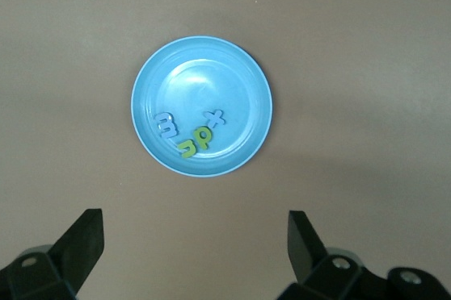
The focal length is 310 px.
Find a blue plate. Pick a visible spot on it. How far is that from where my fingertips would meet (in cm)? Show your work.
Where the fingertips would meet: at (195, 228), depth ≈ 16.4 cm
Blue plate: at (202, 97), depth ≈ 46.0 cm
Ahead = object depth − fingertip depth = 46.0 − 16.4 = 29.6 cm
Right of the fingertips ≈ -0.8 cm
Down from the fingertips ≈ -8.0 cm
Total distance = √(ahead² + right² + down²) = √(29.6² + (-0.8)² + (-8.0)²) = 30.7 cm
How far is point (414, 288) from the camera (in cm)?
9.1
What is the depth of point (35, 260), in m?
0.104
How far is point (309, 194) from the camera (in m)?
0.464
